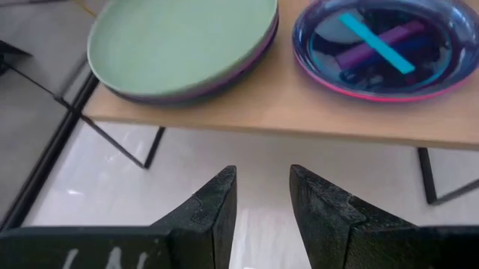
(1) Q: fingertip offset to the pink plate @ (374,91) in gripper frame? I need it in centimeters. Round it.
Solution: right 10, up 2 and forward 11
